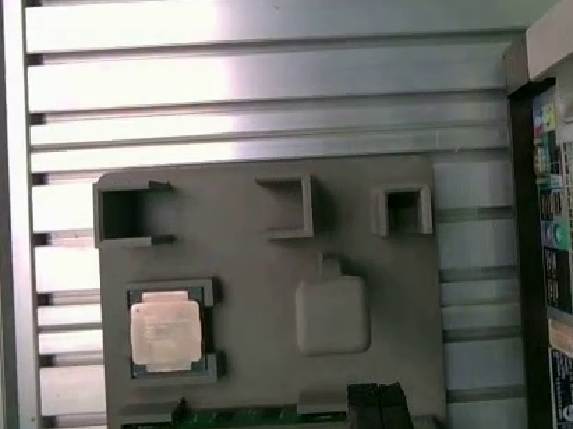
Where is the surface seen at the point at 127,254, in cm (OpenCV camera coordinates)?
(-10.2, 2.5, 37.1)

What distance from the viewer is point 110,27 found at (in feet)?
1.235

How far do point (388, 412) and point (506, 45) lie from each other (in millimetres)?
297

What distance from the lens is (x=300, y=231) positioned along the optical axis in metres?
0.321

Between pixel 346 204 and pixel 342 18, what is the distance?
0.124 m

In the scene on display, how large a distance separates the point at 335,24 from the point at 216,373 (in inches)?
9.40

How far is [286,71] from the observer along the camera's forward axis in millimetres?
367

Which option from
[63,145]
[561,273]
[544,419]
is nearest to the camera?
[561,273]

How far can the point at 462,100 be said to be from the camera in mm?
358

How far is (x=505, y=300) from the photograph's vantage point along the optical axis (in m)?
0.357

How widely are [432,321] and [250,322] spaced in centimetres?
11.8

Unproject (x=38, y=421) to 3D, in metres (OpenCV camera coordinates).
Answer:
(-0.161, 0.135, 0.383)

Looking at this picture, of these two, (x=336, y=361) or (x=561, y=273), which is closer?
(x=561, y=273)

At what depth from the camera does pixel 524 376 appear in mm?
354

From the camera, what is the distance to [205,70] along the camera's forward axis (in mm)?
371

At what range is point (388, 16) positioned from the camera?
1.182 feet

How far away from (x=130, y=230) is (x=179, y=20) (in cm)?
14.3

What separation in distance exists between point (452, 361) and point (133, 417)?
203mm

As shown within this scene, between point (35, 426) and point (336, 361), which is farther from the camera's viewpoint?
point (35, 426)

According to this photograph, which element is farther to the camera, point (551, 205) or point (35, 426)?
point (35, 426)

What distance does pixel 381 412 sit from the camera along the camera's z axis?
0.458ft

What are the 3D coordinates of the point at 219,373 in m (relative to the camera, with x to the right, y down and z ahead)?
(-0.042, 0.101, 0.359)

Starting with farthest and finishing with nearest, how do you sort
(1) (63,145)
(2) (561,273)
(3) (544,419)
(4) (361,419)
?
1. (1) (63,145)
2. (3) (544,419)
3. (2) (561,273)
4. (4) (361,419)
